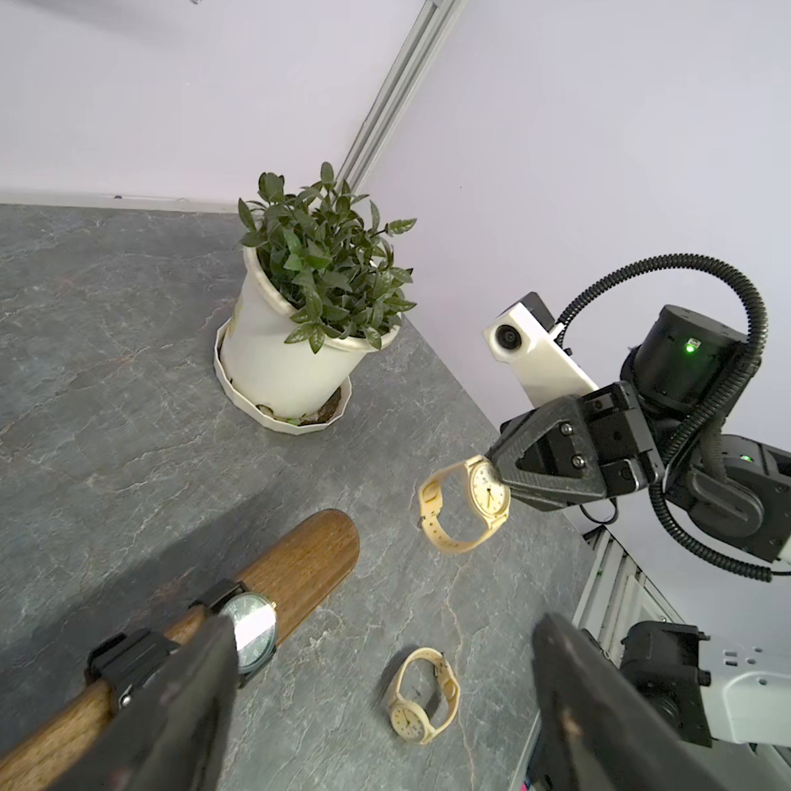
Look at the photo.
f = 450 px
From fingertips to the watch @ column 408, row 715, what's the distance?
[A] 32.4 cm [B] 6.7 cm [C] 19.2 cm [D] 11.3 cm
A

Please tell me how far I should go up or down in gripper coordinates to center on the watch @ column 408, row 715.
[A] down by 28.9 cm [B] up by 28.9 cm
A

